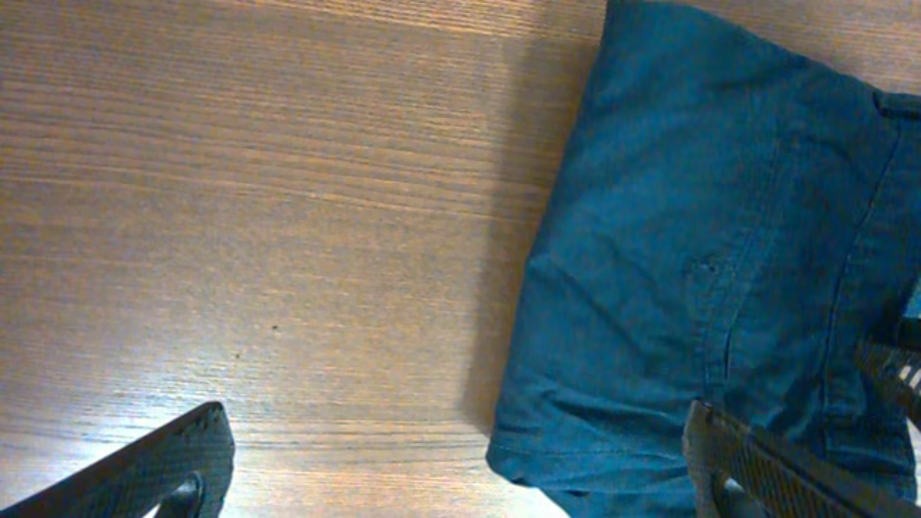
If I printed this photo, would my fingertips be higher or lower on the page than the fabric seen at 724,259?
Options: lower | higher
lower
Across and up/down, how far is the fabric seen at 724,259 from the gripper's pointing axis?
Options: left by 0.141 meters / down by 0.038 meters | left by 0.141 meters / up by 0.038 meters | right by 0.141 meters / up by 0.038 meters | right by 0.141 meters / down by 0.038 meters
right by 0.141 meters / down by 0.038 meters
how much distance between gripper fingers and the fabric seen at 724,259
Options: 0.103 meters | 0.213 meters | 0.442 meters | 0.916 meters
0.213 meters
